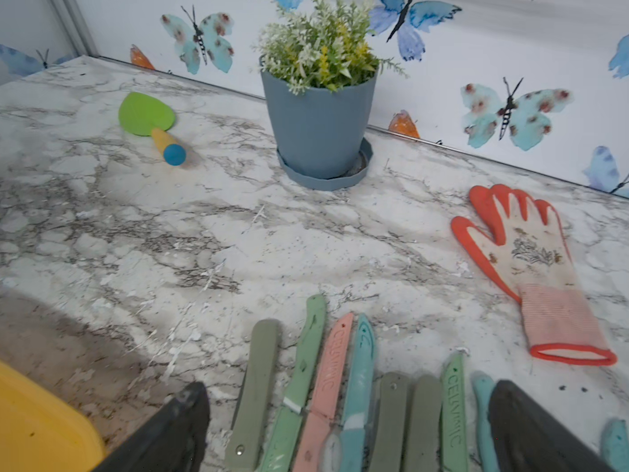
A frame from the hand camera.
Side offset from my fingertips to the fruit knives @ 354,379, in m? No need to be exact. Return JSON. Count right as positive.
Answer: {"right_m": 0.01}
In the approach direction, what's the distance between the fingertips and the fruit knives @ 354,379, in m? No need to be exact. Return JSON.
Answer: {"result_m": 0.10}
